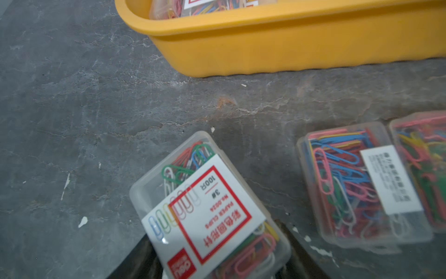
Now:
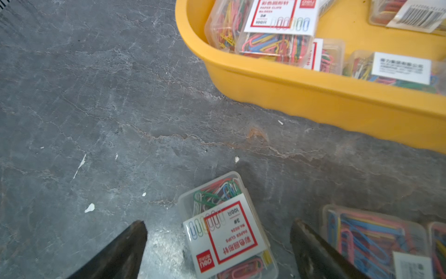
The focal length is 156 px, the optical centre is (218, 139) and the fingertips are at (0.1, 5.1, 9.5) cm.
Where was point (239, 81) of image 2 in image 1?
[189, 49]
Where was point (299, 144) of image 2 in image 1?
[264, 97]
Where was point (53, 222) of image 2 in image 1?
[48, 248]
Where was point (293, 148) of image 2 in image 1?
[260, 103]
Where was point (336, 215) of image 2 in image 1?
[307, 141]
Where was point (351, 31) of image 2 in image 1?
out of view
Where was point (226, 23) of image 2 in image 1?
[166, 6]
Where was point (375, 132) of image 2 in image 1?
[321, 62]
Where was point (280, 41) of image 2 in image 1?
[218, 8]
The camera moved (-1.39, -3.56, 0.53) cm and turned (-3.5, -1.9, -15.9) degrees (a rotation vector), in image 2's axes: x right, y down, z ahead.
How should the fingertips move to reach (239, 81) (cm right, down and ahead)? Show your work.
Same point in image 1: (189, 49)
Lens distortion: small
Corrected for the turn = (189, 49) rotated by (3.5, 1.9, 15.9) degrees = (221, 32)
Parallax in y = 32 - 81 = -49 px
Pixels from centre = 32 - 139 = -107 px
Depth = (focal length * move down - pixels from centre * move ahead) / parallax = (156 * (-3.56) - (-107) * 0.53) / (-49) = (-555.36 - (-56.71)) / (-49) = -498.65 / (-49) = 10.2 cm
Right of the camera ≈ 1.4 cm
Down from the camera ≈ -3.5 cm
Offset = (right, down, depth) - fingertips = (1.4, -3.5, 10.2) - (0.1, 5.1, 9.5) = (1.3, -8.6, 0.7) cm
Between the fingers? no
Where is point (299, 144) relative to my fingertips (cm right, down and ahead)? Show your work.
Same point in image 1: (264, 97)
Lens distortion: small, but non-square pixels can throw off triangulation
Depth by eye ≈ 14.0 cm
Right of the camera = (x - centre x) * depth / focal length = (299 - 218) * 14.0 / 156 = 7.3 cm
Down from the camera = (y - centre y) * depth / focal length = (144 - 139) * 14.0 / 156 = 0.4 cm
Offset = (right, down, depth) - fingertips = (7.3, 0.4, 14.0) - (0.1, 5.1, 9.5) = (7.2, -4.7, 4.5) cm
Between the fingers? no
